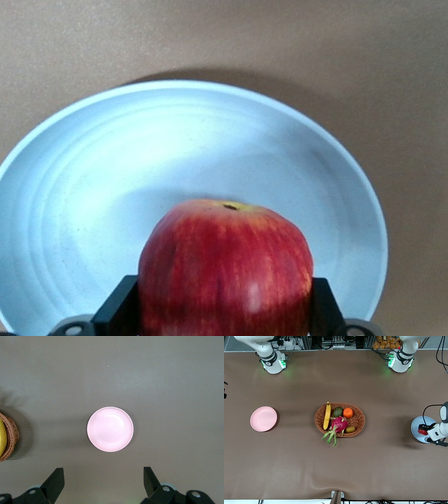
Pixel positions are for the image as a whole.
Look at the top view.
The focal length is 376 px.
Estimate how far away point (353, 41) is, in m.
0.170
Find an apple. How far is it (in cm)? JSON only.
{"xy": [224, 291], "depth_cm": 12.3}
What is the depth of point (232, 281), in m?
0.124
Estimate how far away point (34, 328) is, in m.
0.202
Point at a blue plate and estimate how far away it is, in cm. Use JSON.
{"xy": [80, 200], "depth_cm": 18.6}
